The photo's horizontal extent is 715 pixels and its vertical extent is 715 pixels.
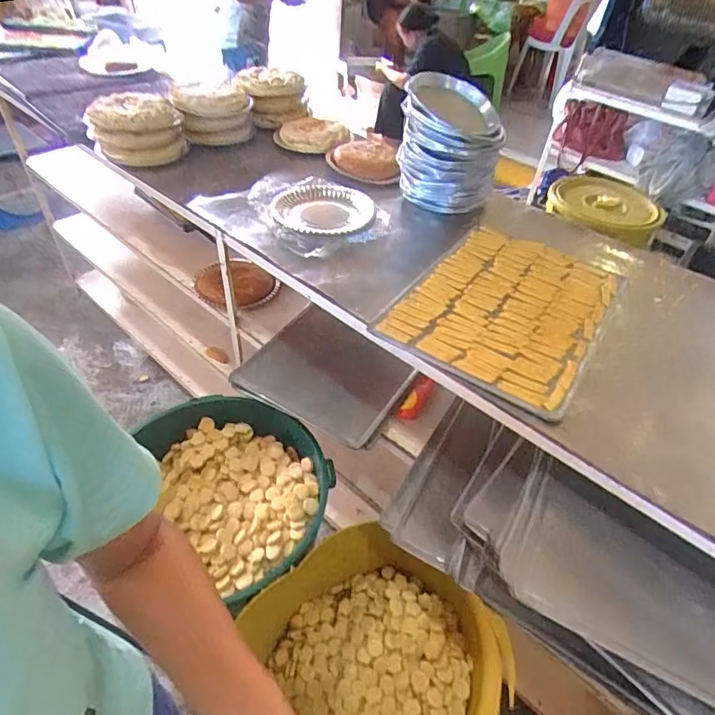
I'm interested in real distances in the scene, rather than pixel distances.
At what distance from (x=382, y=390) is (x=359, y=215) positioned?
38.5cm

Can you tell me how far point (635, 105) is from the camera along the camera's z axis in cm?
191.0

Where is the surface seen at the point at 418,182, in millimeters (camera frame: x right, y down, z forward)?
(137, -391, 1072)

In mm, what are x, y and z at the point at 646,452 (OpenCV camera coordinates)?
(394, 130, 654)

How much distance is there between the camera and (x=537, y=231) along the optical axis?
113.7cm

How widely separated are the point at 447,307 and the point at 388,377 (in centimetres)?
25.2

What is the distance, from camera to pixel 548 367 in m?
0.744

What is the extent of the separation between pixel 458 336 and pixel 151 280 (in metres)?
1.209

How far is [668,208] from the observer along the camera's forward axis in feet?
6.173

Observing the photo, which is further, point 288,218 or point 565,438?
point 288,218

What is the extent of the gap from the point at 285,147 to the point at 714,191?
1616 millimetres

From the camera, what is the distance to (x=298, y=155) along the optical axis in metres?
1.277

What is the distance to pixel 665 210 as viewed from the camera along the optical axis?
188.9cm

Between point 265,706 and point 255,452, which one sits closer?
point 265,706

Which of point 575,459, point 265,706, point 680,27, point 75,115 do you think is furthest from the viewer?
point 680,27

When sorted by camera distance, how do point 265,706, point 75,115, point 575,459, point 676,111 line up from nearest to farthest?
1. point 265,706
2. point 575,459
3. point 75,115
4. point 676,111

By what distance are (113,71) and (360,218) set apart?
1.276 m

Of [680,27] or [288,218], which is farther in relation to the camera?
[680,27]

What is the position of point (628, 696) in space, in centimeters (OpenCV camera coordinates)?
(35.5, 44.4, 62.8)

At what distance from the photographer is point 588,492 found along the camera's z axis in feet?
2.281

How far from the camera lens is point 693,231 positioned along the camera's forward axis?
6.176 feet

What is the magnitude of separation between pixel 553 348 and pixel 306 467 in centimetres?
54.9

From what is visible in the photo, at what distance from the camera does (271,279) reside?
1270 millimetres
